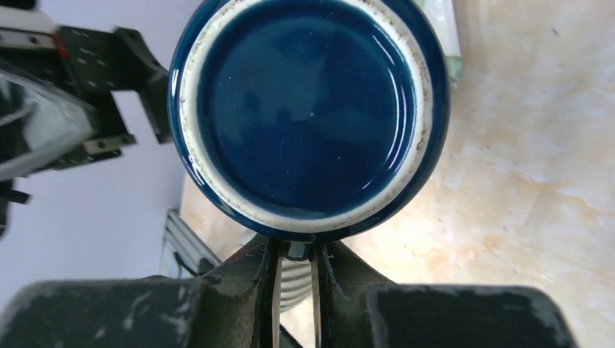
**How much distance separates the camera from pixel 320,153? Report lengths in m. Number only.**
0.090

**Identify the one closer to the camera: pixel 567,291 or pixel 254,257.**
pixel 254,257

**What is the depth value of pixel 372,264? Report lengths in m. Number only.**
0.309

**ok so pixel 274,135 and pixel 24,84, which one is further away from the camera in this shot**
pixel 24,84

**Give the depth of pixel 257,138 relative to the camera. Report lengths in m. Number only.**
0.091

**How far is pixel 274,135 from pixel 257,138? Report lengths in m. Number only.**
0.005

